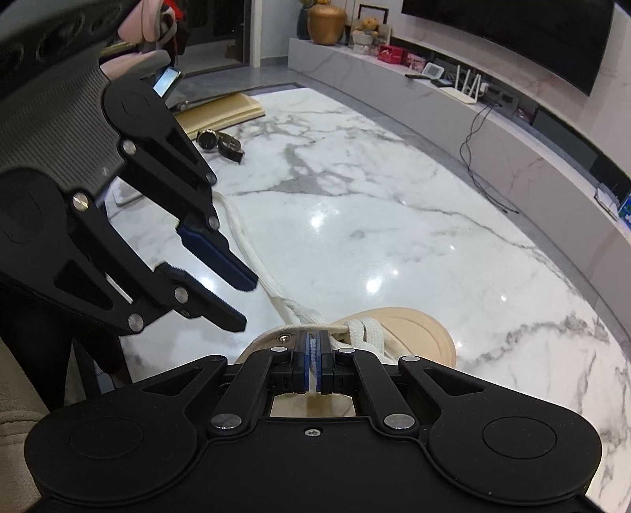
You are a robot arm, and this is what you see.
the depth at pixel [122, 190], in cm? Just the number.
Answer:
38.9
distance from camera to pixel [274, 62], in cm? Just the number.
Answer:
232.9
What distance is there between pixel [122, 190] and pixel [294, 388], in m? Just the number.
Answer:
0.445
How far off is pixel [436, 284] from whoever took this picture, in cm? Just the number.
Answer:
33.4
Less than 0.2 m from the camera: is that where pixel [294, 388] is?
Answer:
yes
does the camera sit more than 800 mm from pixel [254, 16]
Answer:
yes
